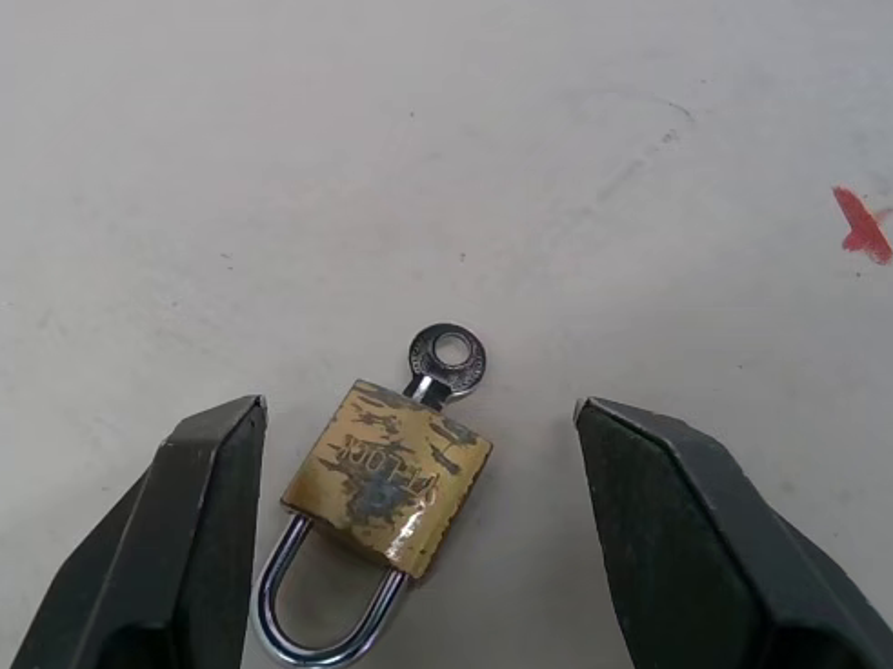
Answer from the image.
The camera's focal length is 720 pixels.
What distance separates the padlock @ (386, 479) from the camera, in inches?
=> Roughly 4.0 inches.
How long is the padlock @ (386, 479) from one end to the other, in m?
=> Roughly 0.059 meters.
